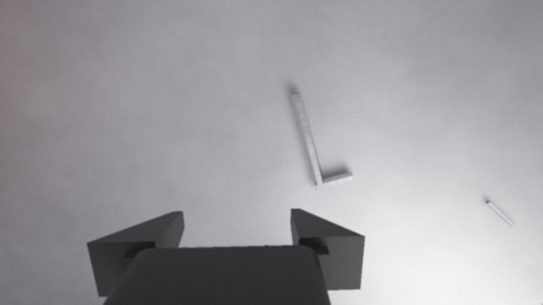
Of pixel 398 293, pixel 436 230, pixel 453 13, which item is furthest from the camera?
pixel 398 293

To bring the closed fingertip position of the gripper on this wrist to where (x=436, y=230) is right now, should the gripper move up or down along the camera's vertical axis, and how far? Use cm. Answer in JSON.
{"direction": "down", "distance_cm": 3.7}

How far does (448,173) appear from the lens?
0.27 metres

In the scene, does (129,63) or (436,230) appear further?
(436,230)

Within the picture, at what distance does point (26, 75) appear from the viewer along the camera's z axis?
24.2 centimetres

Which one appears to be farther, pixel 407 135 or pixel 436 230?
pixel 436 230

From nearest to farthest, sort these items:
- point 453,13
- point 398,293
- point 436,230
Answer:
point 453,13 → point 436,230 → point 398,293

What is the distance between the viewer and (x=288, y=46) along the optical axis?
237 mm

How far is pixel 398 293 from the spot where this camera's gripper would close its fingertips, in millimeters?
229

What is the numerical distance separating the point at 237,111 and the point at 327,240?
0.495 ft

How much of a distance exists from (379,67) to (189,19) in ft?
0.51

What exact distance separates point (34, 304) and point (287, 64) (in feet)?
1.16

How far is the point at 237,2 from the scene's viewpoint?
0.23 metres

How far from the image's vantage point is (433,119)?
255mm

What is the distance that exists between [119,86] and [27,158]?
4.31 inches

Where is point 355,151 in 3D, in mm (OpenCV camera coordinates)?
(73, -1, 263)

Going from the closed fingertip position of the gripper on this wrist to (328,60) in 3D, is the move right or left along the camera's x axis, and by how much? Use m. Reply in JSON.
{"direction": "right", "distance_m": 0.066}

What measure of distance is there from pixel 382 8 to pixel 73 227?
332 mm

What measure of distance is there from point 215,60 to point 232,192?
11.6 cm

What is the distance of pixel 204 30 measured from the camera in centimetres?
23.3

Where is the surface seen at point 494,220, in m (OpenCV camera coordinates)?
(0.212, 0.065, 0.285)

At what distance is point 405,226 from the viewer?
286 mm

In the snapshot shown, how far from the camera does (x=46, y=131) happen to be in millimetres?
257

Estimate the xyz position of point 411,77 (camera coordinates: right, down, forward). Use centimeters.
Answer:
(11.4, -6.1, 24.4)

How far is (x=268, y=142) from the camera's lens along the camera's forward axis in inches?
10.25

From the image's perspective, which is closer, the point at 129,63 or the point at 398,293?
the point at 129,63

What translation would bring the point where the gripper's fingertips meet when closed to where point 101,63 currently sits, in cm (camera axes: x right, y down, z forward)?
(-11.6, -11.0, 6.4)
